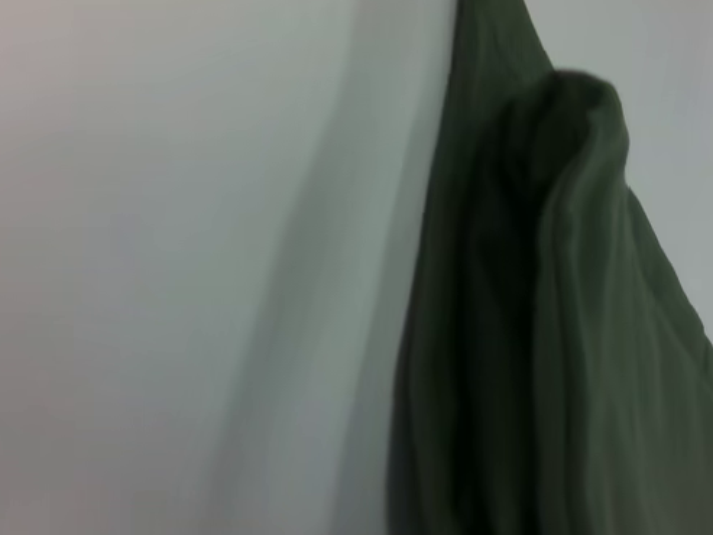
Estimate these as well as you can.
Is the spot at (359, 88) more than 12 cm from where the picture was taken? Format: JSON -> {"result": true}
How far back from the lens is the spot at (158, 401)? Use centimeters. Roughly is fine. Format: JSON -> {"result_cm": 14}
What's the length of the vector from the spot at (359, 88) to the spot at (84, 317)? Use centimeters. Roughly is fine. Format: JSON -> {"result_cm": 9}
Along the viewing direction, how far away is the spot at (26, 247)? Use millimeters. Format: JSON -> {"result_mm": 126}
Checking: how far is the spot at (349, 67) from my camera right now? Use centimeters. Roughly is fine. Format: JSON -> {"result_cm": 20}
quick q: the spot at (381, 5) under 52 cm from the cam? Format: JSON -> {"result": true}
